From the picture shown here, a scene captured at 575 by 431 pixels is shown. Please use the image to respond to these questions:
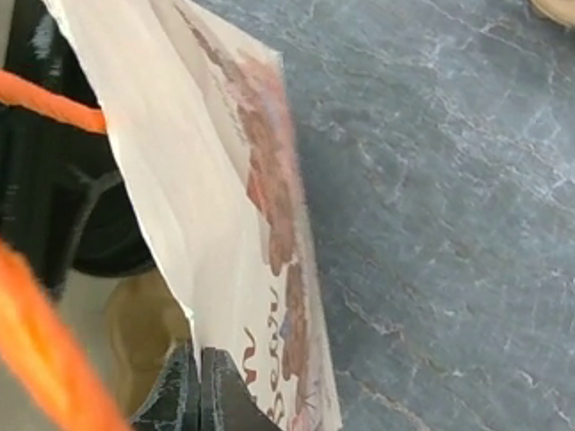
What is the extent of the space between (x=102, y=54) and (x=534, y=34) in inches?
16.83

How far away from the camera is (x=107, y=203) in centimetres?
24.8

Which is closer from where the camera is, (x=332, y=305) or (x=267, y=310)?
(x=267, y=310)

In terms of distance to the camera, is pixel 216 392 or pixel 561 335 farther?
pixel 561 335

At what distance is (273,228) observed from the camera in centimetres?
19.8

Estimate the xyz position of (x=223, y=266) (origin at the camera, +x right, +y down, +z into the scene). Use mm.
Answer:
(-14, 11, 151)

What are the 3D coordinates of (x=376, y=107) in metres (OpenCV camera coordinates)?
(0.058, -0.071, 0.481)

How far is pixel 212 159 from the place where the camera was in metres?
0.16

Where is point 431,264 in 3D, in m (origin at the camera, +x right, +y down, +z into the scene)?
(0.092, 0.032, 0.460)

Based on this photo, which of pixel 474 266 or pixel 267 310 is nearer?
pixel 267 310

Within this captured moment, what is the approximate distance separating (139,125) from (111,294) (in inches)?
10.18

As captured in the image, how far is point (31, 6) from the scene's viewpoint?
0.597 feet

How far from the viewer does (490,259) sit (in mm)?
463

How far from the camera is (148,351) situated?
1.211 ft

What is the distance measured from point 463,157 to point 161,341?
237 millimetres

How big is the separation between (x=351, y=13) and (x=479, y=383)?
0.26 meters

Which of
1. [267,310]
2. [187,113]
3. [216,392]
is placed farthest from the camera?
[267,310]

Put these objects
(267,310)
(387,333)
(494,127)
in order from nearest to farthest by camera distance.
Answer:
(267,310)
(387,333)
(494,127)

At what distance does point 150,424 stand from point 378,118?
40.2 centimetres

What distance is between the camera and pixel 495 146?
0.48m

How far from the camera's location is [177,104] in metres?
0.15

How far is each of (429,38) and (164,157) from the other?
1.285 feet

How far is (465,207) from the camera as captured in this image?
0.47 metres
